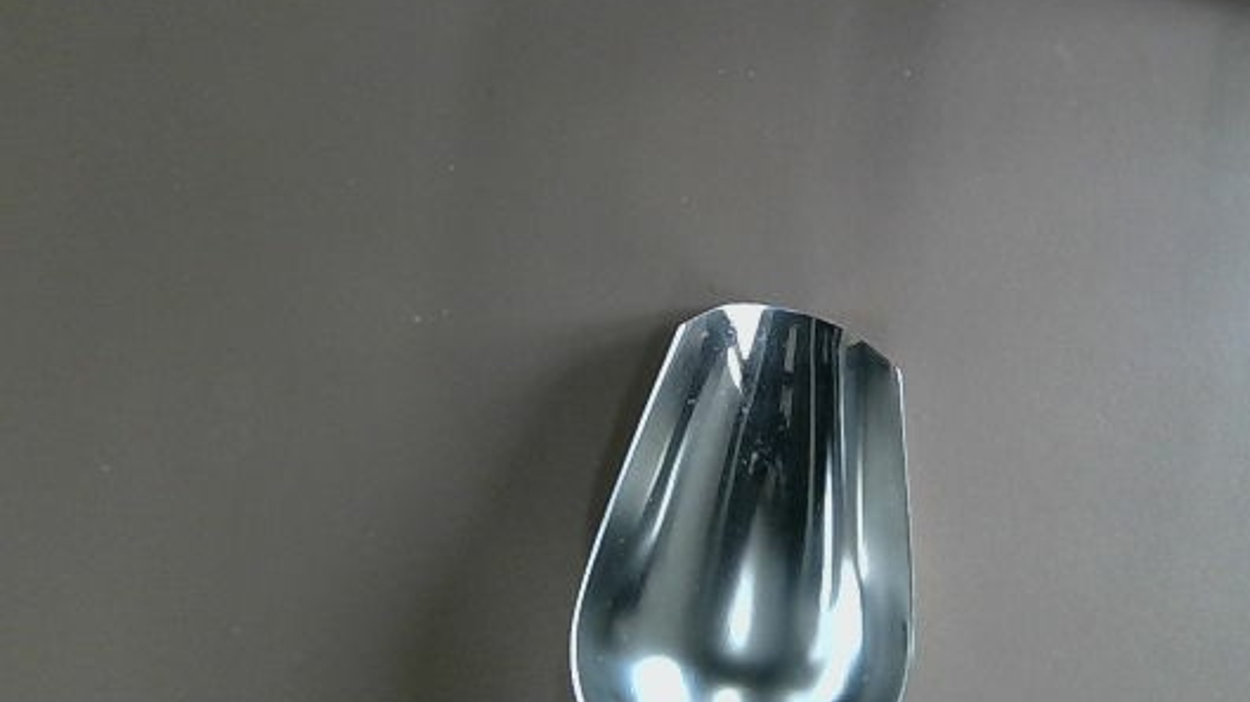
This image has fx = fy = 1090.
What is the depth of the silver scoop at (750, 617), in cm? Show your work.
Real span ≈ 10.2 cm
Opposite edges: (585, 578), (911, 655)
Apparent span = sqrt((911 - 585)^2 + (655 - 578)^2) = 335 px
Distance from the camera = focal length * real span / apparent span = 1090 * 10.2 / 335 = 33.2 cm
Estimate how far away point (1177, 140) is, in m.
0.365
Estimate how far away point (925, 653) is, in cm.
35.8
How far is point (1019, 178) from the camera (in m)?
0.358
